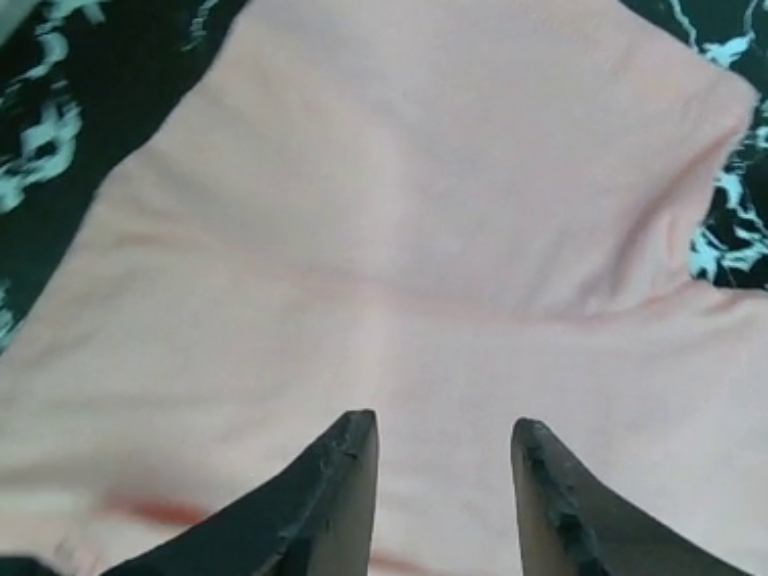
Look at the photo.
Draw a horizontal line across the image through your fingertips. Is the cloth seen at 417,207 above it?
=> Yes.
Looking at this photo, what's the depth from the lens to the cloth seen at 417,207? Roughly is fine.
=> 30 centimeters.
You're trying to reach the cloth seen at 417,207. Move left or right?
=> Left.
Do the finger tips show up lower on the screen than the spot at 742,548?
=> No.
